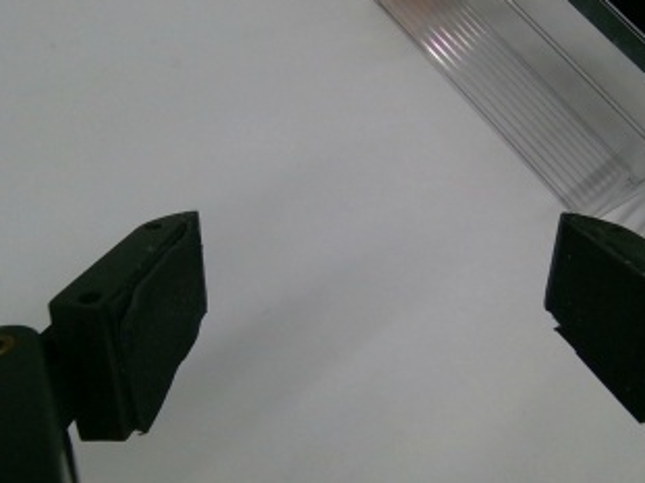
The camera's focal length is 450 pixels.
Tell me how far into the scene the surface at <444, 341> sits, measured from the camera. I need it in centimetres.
Approx. 23.7 centimetres.

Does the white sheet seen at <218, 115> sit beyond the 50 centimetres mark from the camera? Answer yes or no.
No.

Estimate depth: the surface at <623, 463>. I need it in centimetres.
Approx. 23.3 centimetres.

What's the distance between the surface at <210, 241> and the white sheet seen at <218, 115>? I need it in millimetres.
Approx. 82 millimetres.

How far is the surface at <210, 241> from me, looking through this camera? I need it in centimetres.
Approx. 22.7 centimetres.

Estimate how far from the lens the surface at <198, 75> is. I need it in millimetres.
Approx. 273 millimetres.

